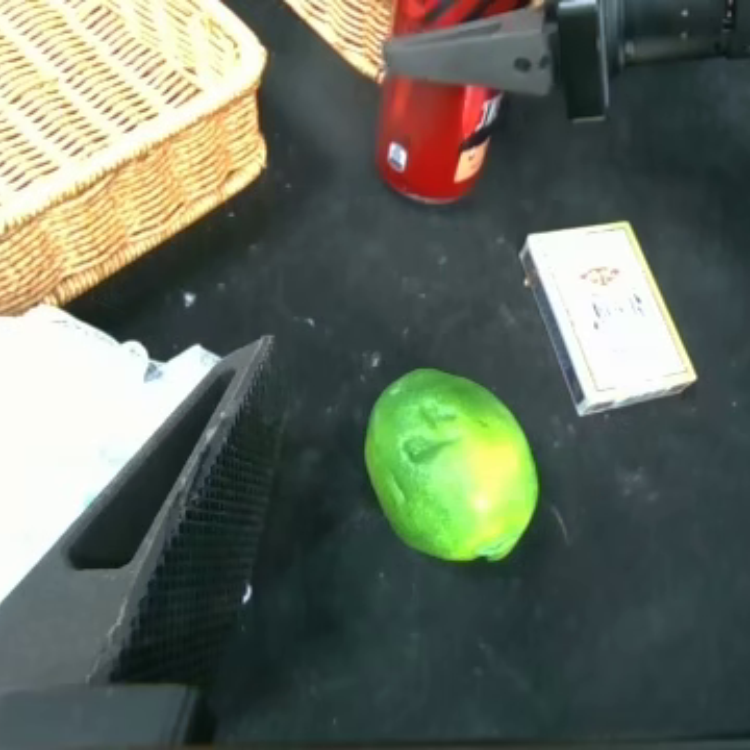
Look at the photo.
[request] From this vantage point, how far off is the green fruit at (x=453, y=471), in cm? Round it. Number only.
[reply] 25
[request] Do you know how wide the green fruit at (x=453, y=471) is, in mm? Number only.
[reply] 64
